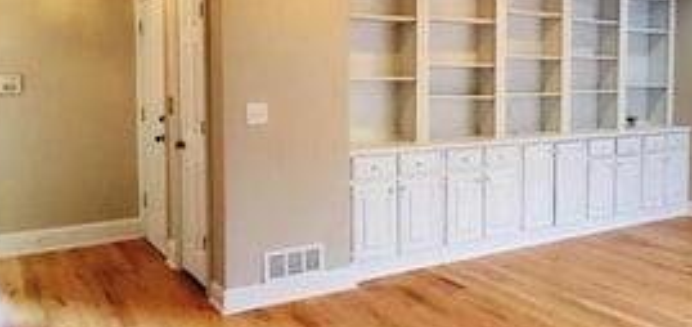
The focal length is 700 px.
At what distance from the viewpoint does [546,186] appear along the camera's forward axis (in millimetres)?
5546

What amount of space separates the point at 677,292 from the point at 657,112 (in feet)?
9.60

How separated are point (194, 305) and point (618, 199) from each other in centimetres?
370

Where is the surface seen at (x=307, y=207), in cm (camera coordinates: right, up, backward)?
(-21, -26, -444)

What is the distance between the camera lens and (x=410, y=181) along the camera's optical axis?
4908mm

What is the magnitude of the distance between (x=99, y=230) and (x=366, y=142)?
7.68 ft

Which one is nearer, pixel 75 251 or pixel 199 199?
pixel 199 199

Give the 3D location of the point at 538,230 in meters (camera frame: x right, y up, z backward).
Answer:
(1.59, -0.54, -5.56)

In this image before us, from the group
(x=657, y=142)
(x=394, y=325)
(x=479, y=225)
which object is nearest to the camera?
(x=394, y=325)

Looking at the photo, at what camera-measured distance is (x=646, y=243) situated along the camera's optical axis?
5460 mm

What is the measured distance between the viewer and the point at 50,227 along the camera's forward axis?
5826 millimetres

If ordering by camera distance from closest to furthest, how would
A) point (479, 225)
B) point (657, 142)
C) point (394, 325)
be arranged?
1. point (394, 325)
2. point (479, 225)
3. point (657, 142)

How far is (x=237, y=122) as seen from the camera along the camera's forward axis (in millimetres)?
4156

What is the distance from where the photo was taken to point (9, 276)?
5.15m

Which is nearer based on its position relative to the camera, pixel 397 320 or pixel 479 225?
pixel 397 320

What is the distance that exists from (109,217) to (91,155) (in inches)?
20.5

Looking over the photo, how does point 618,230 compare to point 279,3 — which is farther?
point 618,230

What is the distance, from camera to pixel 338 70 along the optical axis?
444 cm

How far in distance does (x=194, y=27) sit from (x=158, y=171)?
4.82ft

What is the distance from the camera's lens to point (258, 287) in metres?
4.32

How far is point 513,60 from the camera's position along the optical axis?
587cm

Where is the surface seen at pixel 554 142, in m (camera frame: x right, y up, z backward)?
(1.72, 0.17, -5.54)

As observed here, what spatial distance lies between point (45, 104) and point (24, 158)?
0.43m
